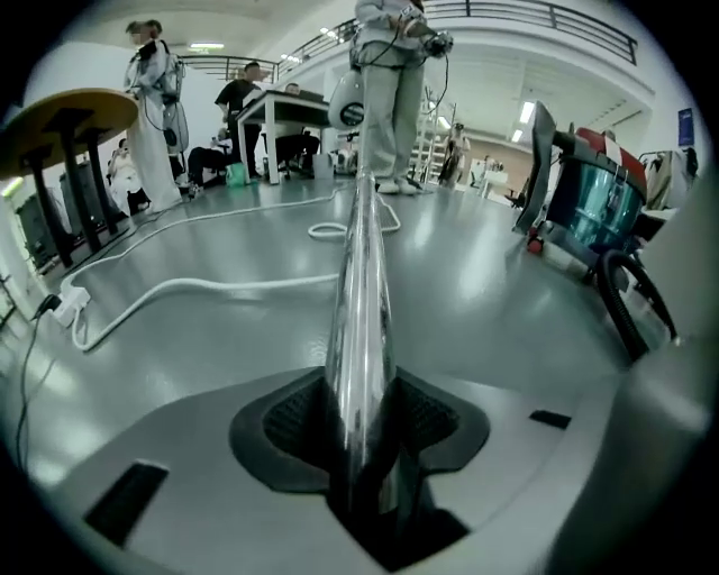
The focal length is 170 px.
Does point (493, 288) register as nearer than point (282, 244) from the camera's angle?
Yes

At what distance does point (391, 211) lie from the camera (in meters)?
0.467

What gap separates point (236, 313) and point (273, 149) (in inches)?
59.97

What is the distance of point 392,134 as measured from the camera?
27.79 inches

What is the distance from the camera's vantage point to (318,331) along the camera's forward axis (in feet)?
0.477

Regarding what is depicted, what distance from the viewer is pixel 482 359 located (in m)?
0.125

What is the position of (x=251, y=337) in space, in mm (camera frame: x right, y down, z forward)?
(-95, 46, 134)

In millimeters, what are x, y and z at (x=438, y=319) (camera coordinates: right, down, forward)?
(83, 35, 162)

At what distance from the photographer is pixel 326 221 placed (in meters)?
0.383

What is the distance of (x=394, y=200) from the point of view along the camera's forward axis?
66.0 centimetres

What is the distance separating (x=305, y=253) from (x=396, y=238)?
6.84 inches

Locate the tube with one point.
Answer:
(362, 282)

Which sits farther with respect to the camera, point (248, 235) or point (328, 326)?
point (248, 235)

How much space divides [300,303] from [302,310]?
0.010 metres

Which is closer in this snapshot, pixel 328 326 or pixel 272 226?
pixel 328 326

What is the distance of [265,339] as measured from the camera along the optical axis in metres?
0.134

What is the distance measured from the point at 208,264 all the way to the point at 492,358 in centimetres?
39.3

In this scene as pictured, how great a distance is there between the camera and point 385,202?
1.973 feet
